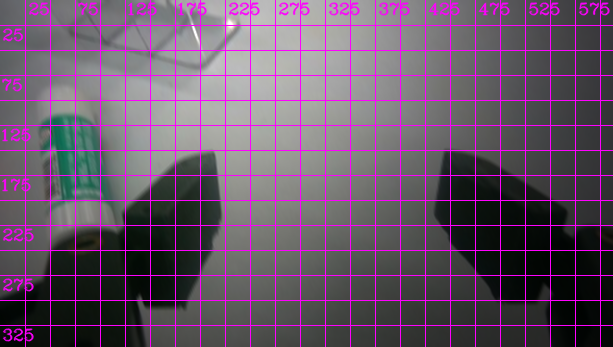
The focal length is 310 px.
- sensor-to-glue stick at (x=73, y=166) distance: 145 mm
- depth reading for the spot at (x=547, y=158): 170 mm
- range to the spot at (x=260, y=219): 155 mm
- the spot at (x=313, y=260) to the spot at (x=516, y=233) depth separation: 72 mm
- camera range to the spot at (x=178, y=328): 130 mm
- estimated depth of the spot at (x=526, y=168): 167 mm
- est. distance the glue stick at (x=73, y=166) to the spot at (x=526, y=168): 228 mm
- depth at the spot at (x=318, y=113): 191 mm
